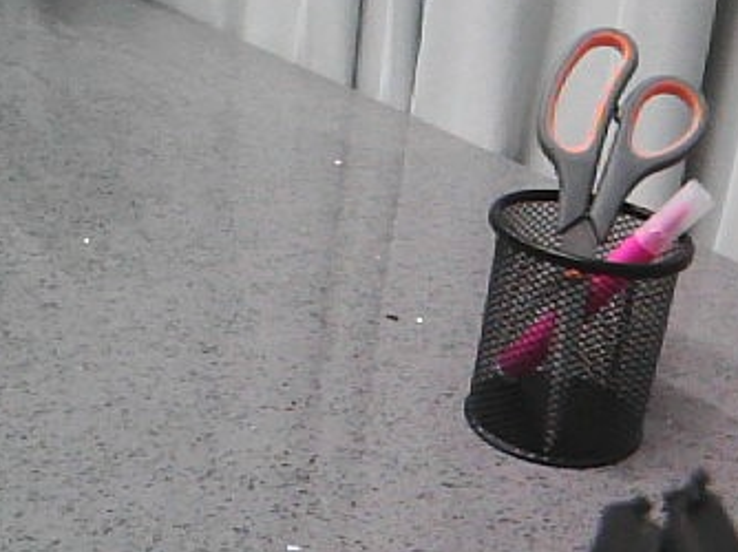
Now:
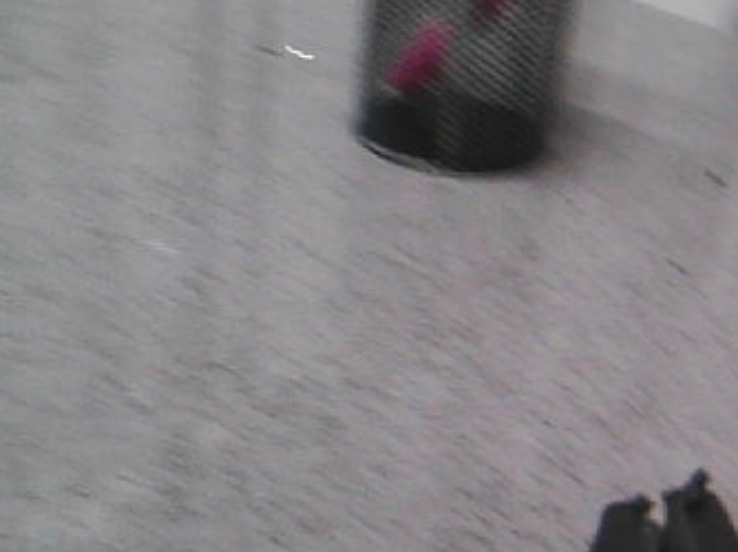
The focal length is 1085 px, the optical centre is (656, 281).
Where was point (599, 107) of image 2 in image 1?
[693, 386]
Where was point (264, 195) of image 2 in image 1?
[376, 484]
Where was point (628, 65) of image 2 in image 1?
[716, 332]
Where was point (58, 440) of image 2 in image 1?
out of view
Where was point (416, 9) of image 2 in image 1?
[530, 318]
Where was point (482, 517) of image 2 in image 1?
out of view
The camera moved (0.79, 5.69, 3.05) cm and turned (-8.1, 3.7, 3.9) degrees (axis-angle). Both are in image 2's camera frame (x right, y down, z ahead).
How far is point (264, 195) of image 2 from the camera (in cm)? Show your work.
In image 1: (376, 484)
Lens distortion: small
With the camera's turn undone = (376, 484) rotated by (8.1, -3.7, -3.9) degrees = (315, 352)
Parallax in y = 352 - 195 = 157 px
Pixels from centre = 352 - 281 = 71 px
Depth = (focal length * move down - pixels from centre * move ahead) / parallax = (1085 * 5.69 - 71 * 3.05) / 157 = (6173.65 - 216.55) / 157 = 5957.1 / 157 = 37.9 cm
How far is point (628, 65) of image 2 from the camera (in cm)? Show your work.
In image 1: (716, 332)
Lens distortion: small
With the camera's turn undone = (716, 332) rotated by (8.1, -3.7, -3.9) degrees = (644, 177)
Parallax in y = 177 - 65 = 112 px
Pixels from centre = 177 - 281 = -104 px
Depth = (focal length * move down - pixels from centre * move ahead) / parallax = (1085 * 5.69 - (-104) * 3.05) / 112 = (6173.65 - (-317.2)) / 112 = 6490.85 / 112 = 58.0 cm
